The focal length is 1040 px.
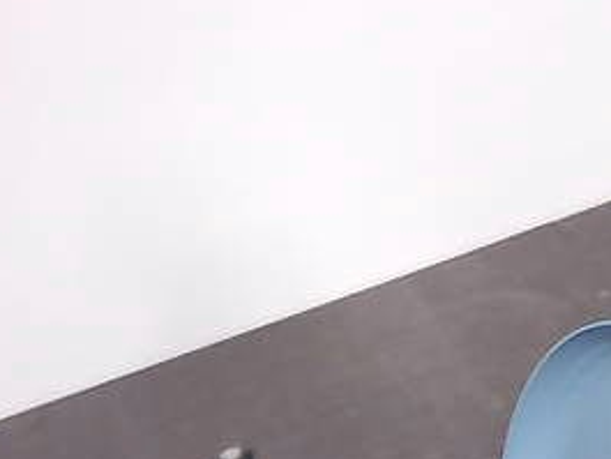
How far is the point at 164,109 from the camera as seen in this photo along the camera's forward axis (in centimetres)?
82.6

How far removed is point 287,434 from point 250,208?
0.645 feet

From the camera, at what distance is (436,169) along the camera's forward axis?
92.0cm

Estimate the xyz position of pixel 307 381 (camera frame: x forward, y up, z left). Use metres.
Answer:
(0.842, -0.122, -0.002)

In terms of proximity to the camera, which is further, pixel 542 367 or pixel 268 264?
pixel 268 264

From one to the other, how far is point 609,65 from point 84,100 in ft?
1.488

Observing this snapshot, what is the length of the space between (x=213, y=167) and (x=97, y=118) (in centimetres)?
9.5

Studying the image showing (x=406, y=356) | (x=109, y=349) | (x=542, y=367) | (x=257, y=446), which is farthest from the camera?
(x=109, y=349)

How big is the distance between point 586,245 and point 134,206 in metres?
0.392

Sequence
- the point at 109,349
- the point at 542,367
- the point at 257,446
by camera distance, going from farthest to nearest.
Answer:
the point at 109,349 → the point at 257,446 → the point at 542,367

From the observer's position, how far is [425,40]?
863 mm

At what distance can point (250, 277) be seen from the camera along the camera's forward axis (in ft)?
2.991

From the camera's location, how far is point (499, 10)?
2.860 feet

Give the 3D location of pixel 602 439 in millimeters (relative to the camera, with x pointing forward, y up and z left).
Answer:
(557, -116, -162)

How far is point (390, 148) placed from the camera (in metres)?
0.897

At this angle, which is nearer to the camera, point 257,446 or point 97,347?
point 257,446

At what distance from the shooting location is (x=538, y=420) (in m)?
0.586

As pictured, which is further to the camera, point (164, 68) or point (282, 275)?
point (282, 275)

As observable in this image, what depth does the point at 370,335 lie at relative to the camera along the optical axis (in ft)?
2.895

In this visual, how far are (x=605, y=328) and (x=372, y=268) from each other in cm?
42.0

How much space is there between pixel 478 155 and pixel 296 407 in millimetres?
282

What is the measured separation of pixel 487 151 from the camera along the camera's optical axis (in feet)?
3.044

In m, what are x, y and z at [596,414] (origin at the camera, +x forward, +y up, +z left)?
(0.560, -0.102, -0.160)
